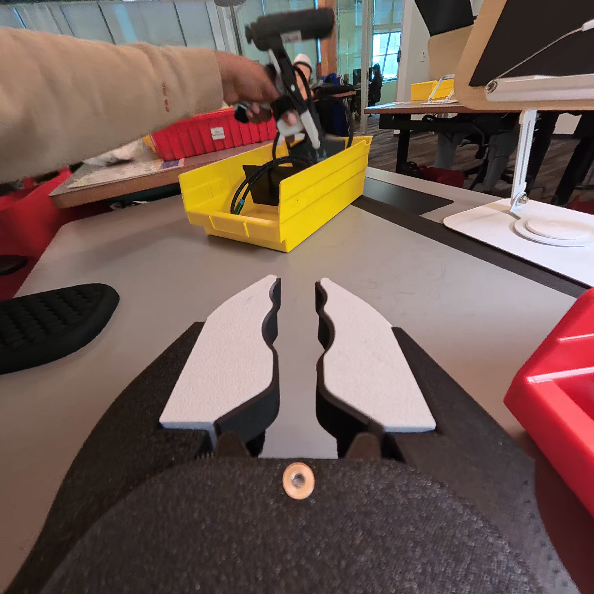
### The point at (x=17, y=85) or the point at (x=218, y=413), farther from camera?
the point at (x=17, y=85)

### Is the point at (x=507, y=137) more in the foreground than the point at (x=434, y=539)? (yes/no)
no

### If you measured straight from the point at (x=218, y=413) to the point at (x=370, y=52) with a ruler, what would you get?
approx. 657.6 cm

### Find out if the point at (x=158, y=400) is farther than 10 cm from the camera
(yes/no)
no

